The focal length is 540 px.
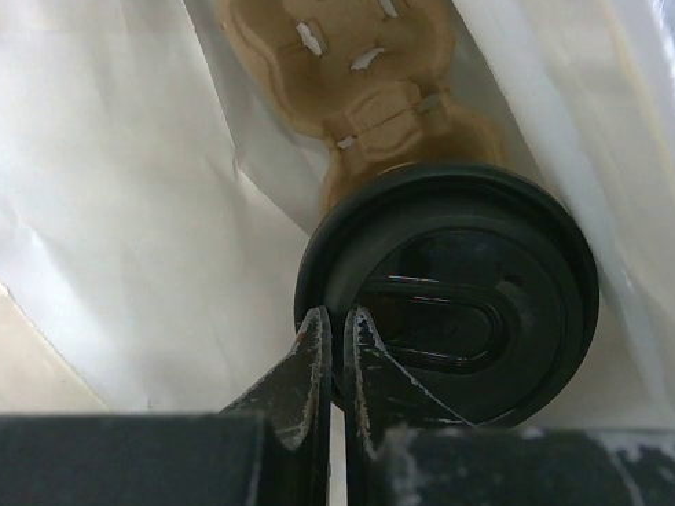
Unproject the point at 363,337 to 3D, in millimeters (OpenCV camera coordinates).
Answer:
(6, 19, 119)

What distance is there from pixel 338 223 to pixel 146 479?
0.116 metres

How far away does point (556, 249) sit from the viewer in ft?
0.471

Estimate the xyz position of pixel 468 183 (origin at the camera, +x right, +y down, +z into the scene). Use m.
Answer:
(0.035, -0.019, 0.144)

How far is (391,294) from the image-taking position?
5.81 inches

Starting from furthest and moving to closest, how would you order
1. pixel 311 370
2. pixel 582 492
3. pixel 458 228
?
1. pixel 458 228
2. pixel 311 370
3. pixel 582 492

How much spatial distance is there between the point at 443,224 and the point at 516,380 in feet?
0.171

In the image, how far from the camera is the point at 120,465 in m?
0.032

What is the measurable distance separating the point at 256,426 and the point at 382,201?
114 millimetres

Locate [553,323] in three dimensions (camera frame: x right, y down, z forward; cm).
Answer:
(6.0, 2.0, 14.8)

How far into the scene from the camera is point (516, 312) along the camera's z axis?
0.148 meters

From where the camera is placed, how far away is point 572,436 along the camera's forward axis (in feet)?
0.109

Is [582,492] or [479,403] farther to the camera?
[479,403]

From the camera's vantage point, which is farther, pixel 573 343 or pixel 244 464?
pixel 573 343

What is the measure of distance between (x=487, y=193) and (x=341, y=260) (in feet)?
0.142

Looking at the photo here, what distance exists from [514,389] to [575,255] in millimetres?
42

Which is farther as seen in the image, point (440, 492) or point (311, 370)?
point (311, 370)

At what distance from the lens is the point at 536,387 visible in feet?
0.506

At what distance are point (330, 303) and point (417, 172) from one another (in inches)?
1.66

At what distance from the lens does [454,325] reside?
0.495 feet

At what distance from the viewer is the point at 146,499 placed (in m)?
0.031

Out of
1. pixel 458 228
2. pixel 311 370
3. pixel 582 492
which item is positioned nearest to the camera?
pixel 582 492

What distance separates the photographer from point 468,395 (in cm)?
15.5
